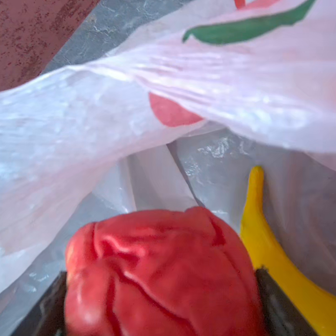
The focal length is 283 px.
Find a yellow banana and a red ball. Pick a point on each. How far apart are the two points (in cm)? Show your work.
Yellow banana: at (307, 287), depth ≈ 15.5 cm
Red ball: at (152, 323), depth ≈ 6.6 cm
Gap across the image ≈ 9.2 cm
Depth gap = 15.5 - 6.6 = 8.9 cm
Distance = √(gap across the image² + depth gap²) = √(9.2² + 8.9²) = 12.8 cm
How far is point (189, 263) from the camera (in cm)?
7.5
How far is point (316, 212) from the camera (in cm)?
18.6
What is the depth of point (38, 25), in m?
0.431
